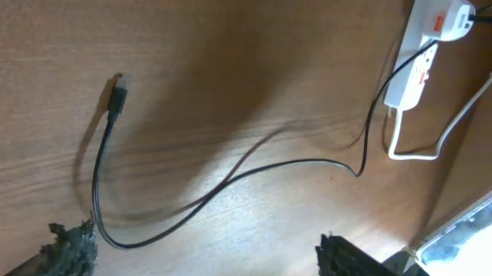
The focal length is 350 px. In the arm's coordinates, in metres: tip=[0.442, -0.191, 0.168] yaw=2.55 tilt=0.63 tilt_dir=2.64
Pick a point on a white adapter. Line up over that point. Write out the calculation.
White adapter: at (440, 22)
Spot straight below the gripper: (54, 93)
Error right in the picture ≈ 0.426 m
Error up in the picture ≈ 0.029 m
Picture right, in the arm's axes = (cos(yaw), sin(yaw)) = (cos(2.55), sin(2.55)) = (-0.830, 0.558)
Picture up, in the arm's axes = (-sin(yaw), cos(yaw)) = (-0.558, -0.830)
Move = error right · picture right + error up · picture up = 0.426 · (-0.830, 0.558) + 0.029 · (-0.558, -0.830) = (-0.370, 0.214) m
Goal = tip + move = (0.442, -0.191) + (-0.370, 0.214) = (0.072, 0.023) m
Length of the move = √((-0.370)² + 0.214²) = 0.427 m
Lined up to begin with (within 0.02 m)? 0.427 ≥ 0.02, so no
